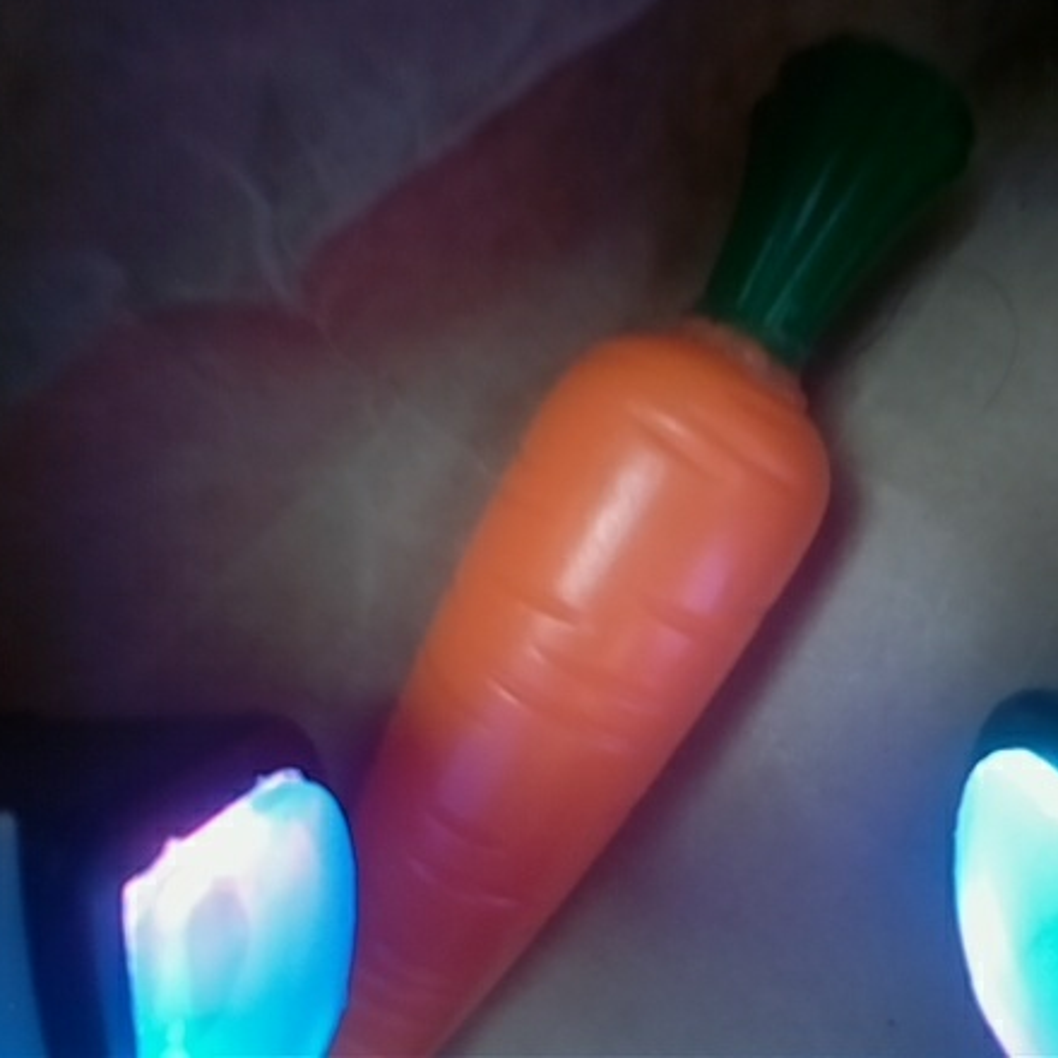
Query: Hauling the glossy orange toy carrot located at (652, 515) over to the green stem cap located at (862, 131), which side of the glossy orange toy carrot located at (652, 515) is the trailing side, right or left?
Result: left
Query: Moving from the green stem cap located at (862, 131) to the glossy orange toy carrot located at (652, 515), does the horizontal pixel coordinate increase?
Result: no
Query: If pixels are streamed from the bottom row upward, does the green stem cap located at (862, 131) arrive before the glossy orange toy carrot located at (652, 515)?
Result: no
